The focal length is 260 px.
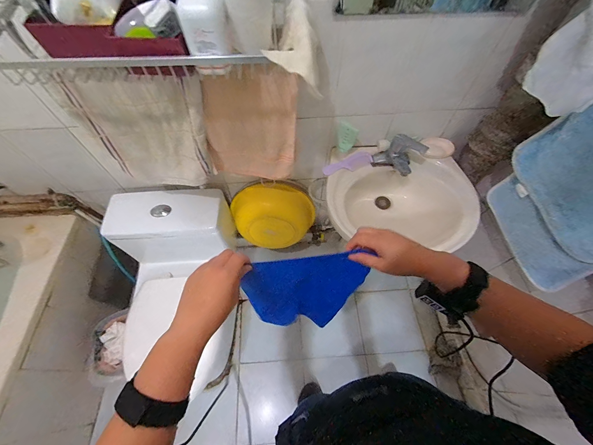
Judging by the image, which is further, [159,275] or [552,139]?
[159,275]

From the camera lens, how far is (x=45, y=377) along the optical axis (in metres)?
0.883

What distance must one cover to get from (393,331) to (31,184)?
5.194 ft

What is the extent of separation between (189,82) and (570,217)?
2.781ft

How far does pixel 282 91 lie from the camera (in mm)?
589

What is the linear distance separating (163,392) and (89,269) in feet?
3.763

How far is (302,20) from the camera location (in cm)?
45.4

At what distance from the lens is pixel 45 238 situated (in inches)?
39.65

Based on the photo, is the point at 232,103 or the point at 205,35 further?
the point at 232,103

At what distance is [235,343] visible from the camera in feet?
4.145

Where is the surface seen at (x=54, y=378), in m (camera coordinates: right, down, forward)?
(-0.849, 0.546, 0.906)

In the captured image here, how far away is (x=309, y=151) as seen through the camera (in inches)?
35.92

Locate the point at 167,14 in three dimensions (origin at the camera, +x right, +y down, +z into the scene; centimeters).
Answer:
(-19.2, -30.8, 38.3)

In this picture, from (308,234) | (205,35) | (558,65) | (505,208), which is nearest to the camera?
(205,35)

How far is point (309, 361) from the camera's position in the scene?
47.47 inches

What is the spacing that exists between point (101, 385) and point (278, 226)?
923 millimetres

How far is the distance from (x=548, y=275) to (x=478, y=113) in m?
0.479

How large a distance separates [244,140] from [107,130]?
0.327 m

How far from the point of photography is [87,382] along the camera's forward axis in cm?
98.5

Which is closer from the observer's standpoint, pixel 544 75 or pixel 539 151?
pixel 544 75

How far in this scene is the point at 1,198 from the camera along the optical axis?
0.906m

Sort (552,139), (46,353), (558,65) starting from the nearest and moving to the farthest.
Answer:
(558,65) < (552,139) < (46,353)

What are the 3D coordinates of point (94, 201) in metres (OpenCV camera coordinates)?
(-0.797, -0.084, 1.021)
